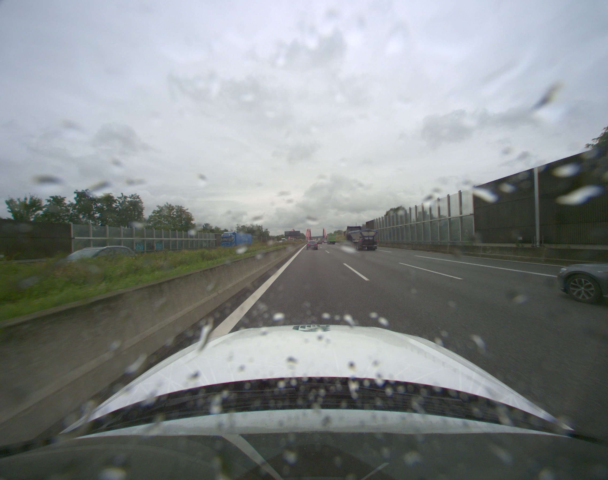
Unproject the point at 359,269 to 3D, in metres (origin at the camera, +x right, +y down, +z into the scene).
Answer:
(2.51, 1.50, 11.13)

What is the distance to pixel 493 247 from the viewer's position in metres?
17.8

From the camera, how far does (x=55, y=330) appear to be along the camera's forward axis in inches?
82.7

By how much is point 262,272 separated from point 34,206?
105ft

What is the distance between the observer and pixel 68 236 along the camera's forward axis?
2215 cm

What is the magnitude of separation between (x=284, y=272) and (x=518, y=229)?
18316mm

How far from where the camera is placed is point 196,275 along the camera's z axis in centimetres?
472

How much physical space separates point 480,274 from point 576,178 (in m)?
10.8

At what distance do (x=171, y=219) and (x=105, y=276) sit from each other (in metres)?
58.9

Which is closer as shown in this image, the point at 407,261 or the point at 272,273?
the point at 272,273

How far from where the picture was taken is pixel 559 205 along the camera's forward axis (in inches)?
565

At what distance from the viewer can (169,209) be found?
5618 cm

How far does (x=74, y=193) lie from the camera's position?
170 feet

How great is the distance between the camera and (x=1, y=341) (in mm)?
1762

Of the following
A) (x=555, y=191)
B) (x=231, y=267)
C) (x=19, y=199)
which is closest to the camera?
(x=231, y=267)

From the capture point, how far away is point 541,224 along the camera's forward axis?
14818mm

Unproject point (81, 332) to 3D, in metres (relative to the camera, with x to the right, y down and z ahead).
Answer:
(-2.32, 0.95, 2.33)

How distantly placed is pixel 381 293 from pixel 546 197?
16.7 metres

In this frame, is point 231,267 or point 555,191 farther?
point 555,191

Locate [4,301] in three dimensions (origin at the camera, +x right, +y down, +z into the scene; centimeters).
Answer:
(-398, 81, 298)

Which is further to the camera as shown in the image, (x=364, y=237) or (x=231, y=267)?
(x=364, y=237)

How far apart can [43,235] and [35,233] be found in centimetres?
65

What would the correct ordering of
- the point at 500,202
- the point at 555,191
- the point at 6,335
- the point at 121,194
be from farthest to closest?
the point at 121,194
the point at 500,202
the point at 555,191
the point at 6,335
